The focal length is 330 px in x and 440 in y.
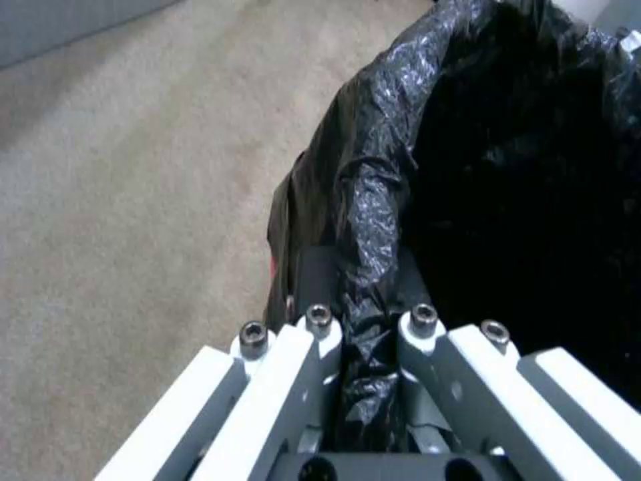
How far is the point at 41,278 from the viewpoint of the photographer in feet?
1.258

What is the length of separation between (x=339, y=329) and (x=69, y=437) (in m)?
0.383

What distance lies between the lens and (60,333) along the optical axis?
0.366 m

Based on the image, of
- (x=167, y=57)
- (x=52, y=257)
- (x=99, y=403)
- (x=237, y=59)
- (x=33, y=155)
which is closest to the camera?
(x=99, y=403)

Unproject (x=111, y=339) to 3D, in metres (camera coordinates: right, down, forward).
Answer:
(-0.249, 0.088, 0.382)

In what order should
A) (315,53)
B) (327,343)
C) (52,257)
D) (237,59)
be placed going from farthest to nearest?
1. (315,53)
2. (237,59)
3. (52,257)
4. (327,343)

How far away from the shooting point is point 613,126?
161 millimetres

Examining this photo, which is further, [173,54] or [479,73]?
[173,54]

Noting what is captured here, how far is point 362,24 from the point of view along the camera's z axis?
103.1cm

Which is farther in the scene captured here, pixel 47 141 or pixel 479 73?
pixel 47 141

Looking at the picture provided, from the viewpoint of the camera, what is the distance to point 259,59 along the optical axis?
74.1 cm

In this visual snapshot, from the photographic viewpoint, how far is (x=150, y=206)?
18.80 inches

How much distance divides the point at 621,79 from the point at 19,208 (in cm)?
58.5

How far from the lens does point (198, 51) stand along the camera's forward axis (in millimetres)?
675

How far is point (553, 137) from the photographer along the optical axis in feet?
0.579

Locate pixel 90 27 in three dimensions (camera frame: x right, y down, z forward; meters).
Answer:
(-0.411, -0.282, 0.571)

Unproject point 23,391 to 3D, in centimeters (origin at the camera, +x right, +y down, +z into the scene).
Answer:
(-30.8, 11.7, 33.2)

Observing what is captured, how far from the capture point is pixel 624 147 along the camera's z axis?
16.3cm

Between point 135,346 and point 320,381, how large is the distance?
1.255 ft

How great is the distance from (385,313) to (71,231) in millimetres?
477

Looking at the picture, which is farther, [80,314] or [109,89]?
[109,89]

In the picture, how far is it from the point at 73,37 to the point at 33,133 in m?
0.173

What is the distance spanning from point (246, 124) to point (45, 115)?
0.307 m
